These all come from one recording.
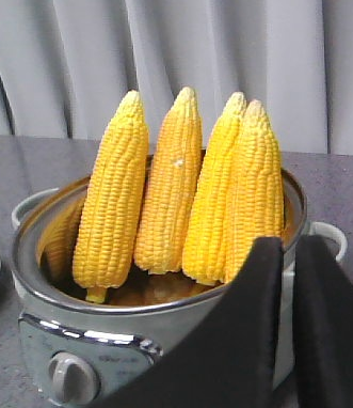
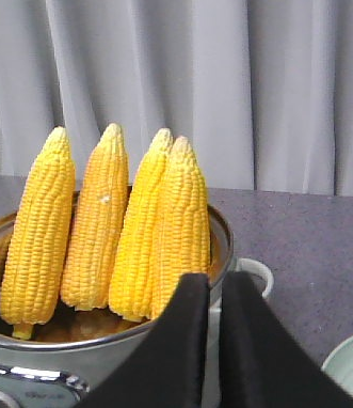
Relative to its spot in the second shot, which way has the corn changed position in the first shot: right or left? Right.
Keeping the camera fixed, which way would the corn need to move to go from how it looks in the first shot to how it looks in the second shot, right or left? Left.
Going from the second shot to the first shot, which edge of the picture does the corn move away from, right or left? Left.
